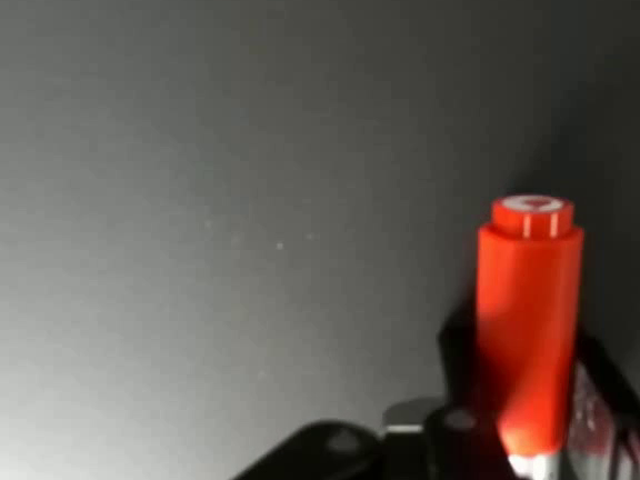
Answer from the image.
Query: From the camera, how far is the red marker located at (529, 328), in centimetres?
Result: 14.8 centimetres
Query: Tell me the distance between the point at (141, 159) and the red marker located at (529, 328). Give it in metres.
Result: 0.080 metres
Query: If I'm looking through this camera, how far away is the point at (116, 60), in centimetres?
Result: 15.5 centimetres
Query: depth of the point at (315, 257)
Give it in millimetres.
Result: 164 millimetres
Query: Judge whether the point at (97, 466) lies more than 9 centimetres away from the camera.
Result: Yes
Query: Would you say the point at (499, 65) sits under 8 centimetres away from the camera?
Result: No
